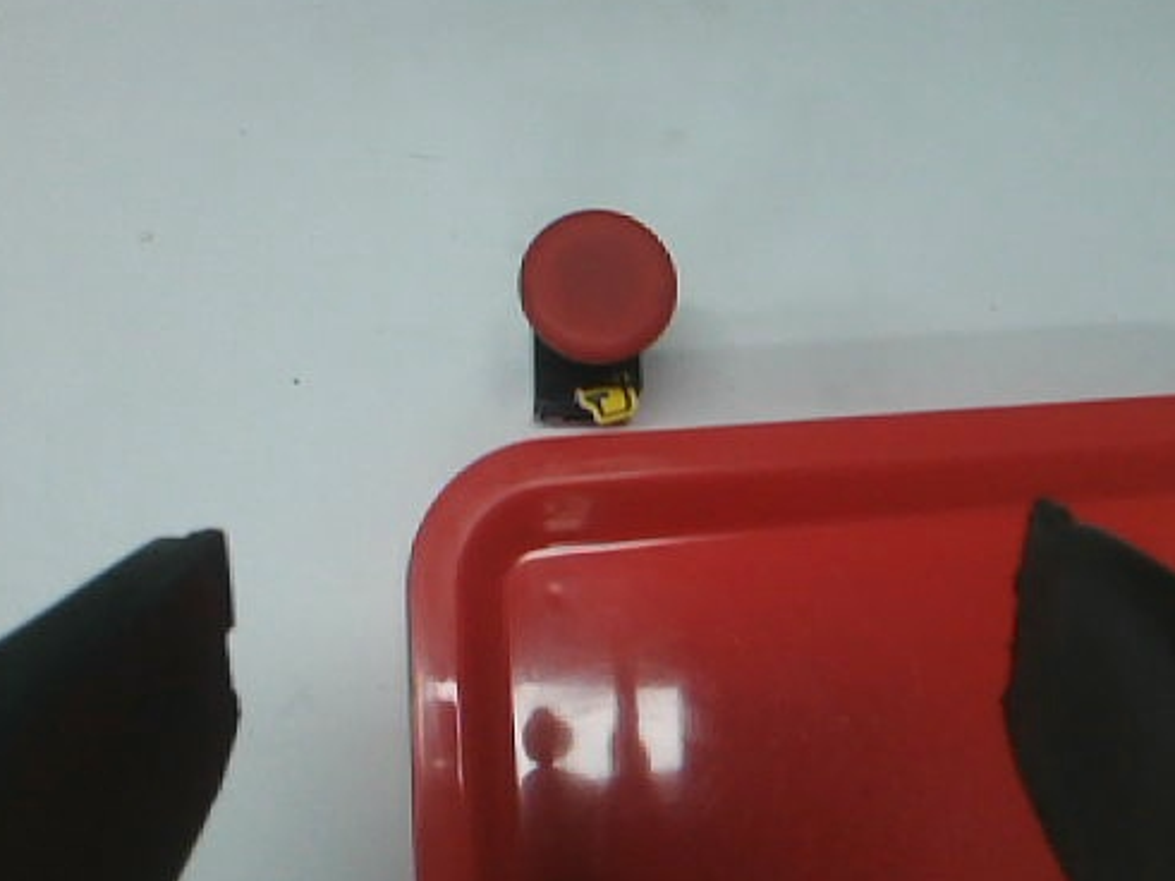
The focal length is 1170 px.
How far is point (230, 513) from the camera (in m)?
0.33
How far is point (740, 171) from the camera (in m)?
0.38
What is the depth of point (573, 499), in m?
0.32
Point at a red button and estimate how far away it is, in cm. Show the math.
Pixel: (597, 278)
Opposite edges: (520, 287), (676, 287)
Size in pixels = 676 - 520 = 156 px
Physical size ≈ 3.8 cm
Distance = focal length × physical size / size in pixels = 1170 × 3.8 / 156 = 28.5 cm
